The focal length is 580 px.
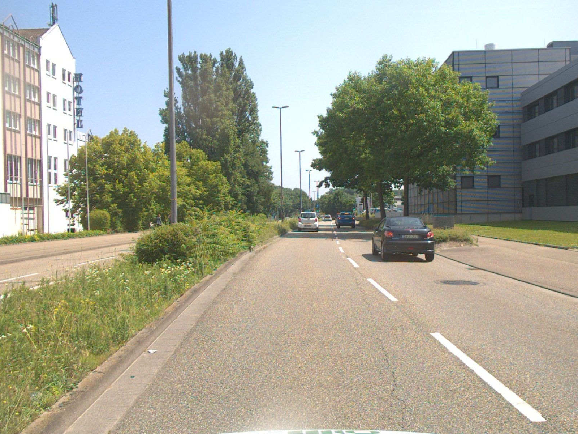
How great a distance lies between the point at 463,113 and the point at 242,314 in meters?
30.9

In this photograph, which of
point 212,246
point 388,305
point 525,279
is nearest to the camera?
point 388,305

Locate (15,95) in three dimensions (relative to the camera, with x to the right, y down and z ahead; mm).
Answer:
(-23353, -9871, 50329)

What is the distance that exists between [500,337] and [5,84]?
5041 centimetres

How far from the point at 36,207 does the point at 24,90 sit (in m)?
10.1

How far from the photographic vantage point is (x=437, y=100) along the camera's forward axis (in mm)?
35354

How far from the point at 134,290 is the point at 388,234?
10.2m

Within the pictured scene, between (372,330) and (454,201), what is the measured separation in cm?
4945

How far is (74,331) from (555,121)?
150ft

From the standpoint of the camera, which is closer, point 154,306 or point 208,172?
point 154,306

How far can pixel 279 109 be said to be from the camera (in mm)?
51089

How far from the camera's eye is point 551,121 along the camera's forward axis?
4582cm

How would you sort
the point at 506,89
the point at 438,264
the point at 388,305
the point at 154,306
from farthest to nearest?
1. the point at 506,89
2. the point at 438,264
3. the point at 388,305
4. the point at 154,306

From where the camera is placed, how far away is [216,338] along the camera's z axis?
285 inches

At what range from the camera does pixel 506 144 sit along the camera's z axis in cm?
5392

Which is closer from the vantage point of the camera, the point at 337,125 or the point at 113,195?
the point at 337,125

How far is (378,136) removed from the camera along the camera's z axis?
3813 cm

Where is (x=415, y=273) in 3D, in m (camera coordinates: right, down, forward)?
(3.22, 1.37, 14.77)

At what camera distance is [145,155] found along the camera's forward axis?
51.8 metres

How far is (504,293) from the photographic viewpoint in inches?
437

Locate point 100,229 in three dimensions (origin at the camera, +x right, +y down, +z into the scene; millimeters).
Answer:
(-14779, 963, 46096)

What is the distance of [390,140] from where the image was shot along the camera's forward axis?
118ft
